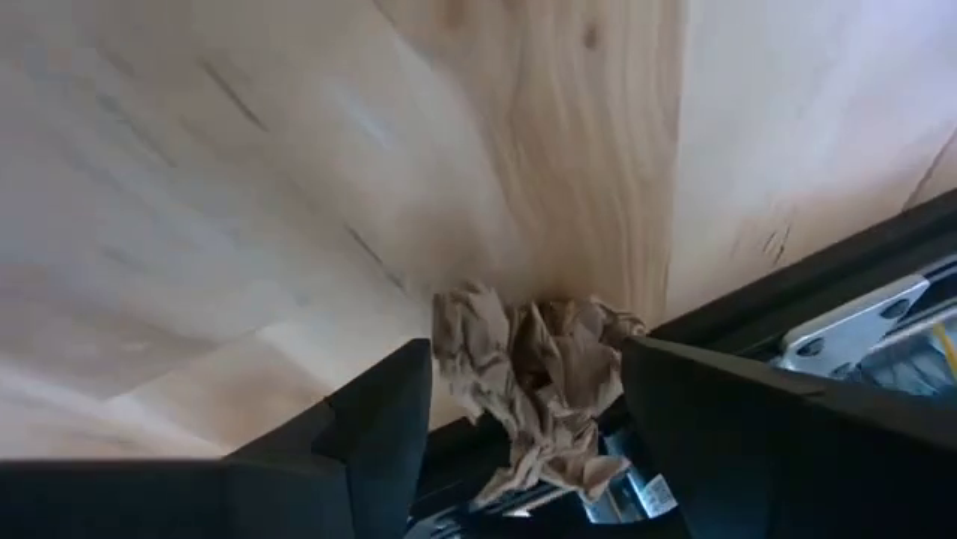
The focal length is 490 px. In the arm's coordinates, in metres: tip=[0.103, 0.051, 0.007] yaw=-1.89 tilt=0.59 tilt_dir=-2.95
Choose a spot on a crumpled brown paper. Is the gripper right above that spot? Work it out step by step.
Crumpled brown paper: at (522, 373)
Where the gripper would land: (521, 341)
Error right in the picture ≈ -0.001 m
Error up in the picture ≈ -0.007 m
Picture right, in the arm's axes = (cos(yaw), sin(yaw)) = (cos(-1.89), sin(-1.89)) = (-0.314, -0.949)
Picture up, in the arm's axes = (-sin(yaw), cos(yaw)) = (0.949, -0.314)
Move = error right × picture right + error up × picture up = -0.001 × (-0.314, -0.949) + (-0.007) × (0.949, -0.314) = (-0.006, 0.003) m
Goal = tip + move = (0.103, 0.051) + (-0.006, 0.003) = (0.097, 0.054) m
Length of the move = √((-0.006)² + 0.003²) = 0.007 m
Lined up (within 0.02 m)? 0.007 < 0.02, so yes
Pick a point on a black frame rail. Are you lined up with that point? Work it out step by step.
Black frame rail: at (838, 285)
Where the gripper would land: (521, 341)
Error right in the picture ≈ 0.119 m
Error up in the picture ≈ -0.030 m (measured in the arm's xy plane; from this camera angle, the point appears above the landing spot)
Picture right, in the arm's axes = (cos(yaw), sin(yaw)) = (cos(-1.89), sin(-1.89)) = (-0.314, -0.949)
Picture up, in the arm's axes = (-sin(yaw), cos(yaw)) = (0.949, -0.314)
Move = error right × picture right + error up × picture up = 0.119 × (-0.314, -0.949) + (-0.030) × (0.949, -0.314) = (-0.066, -0.104) m
Goal = tip + move = (0.103, 0.051) + (-0.066, -0.104) = (0.037, -0.053) m
Length of the move = √((-0.066)² + (-0.104)²) = 0.123 m
Lined up (within 0.02 m)? 0.123 ≥ 0.02, so no
